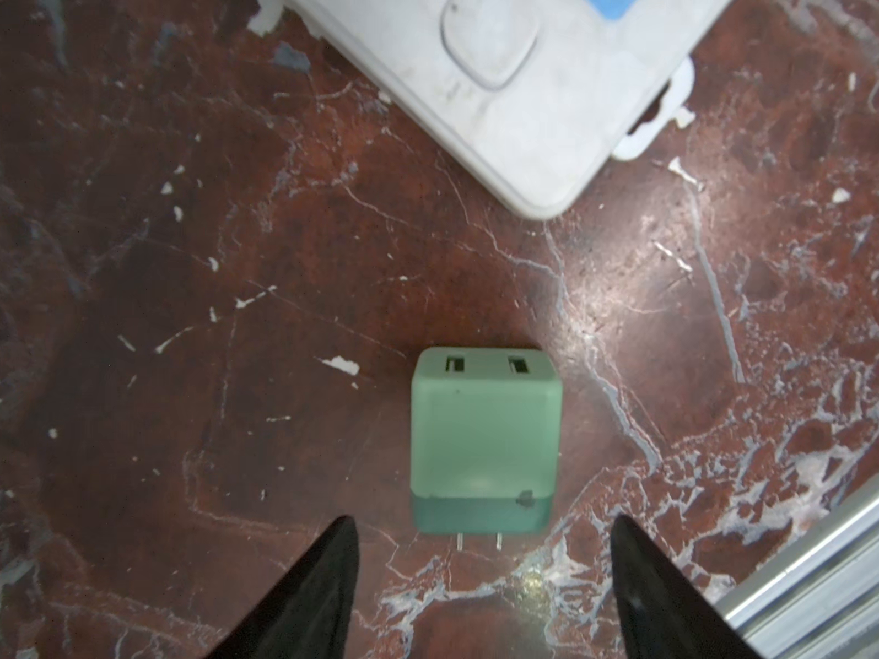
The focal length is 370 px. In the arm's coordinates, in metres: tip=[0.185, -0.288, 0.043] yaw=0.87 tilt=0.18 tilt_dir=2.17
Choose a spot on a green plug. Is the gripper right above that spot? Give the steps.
Green plug: at (485, 439)
Where the gripper would land: (480, 510)
Error right in the picture ≈ 0.001 m
Error up in the picture ≈ 0.020 m
Picture right, in the arm's axes = (cos(yaw), sin(yaw)) = (cos(0.87), sin(0.87)) = (0.645, 0.764)
Picture up, in the arm's axes = (-sin(yaw), cos(yaw)) = (-0.764, 0.645)
Move = error right × picture right + error up × picture up = 0.001 × (0.645, 0.764) + 0.020 × (-0.764, 0.645) = (-0.015, 0.014) m
New position = tip + move = (0.185, -0.288) + (-0.015, 0.014) = (0.170, -0.274) m
Distance to move = √((-0.015)² + 0.014²) = 0.021 m
Lined up (within 0.02 m)? 0.021 ≥ 0.02, so no
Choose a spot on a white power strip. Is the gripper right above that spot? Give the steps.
White power strip: at (529, 84)
Where the gripper would land: (480, 510)
Error right in the picture ≈ 0.009 m
Error up in the picture ≈ 0.096 m
Picture right, in the arm's axes = (cos(yaw), sin(yaw)) = (cos(0.87), sin(0.87)) = (0.645, 0.764)
Picture up, in the arm's axes = (-sin(yaw), cos(yaw)) = (-0.764, 0.645)
Move = error right × picture right + error up × picture up = 0.009 × (0.645, 0.764) + 0.096 × (-0.764, 0.645) = (-0.068, 0.069) m
New position = tip + move = (0.185, -0.288) + (-0.068, 0.069) = (0.117, -0.219) m
Distance to move = √((-0.068)² + 0.069²) = 0.097 m
Lined up (within 0.02 m)? 0.097 ≥ 0.02, so no
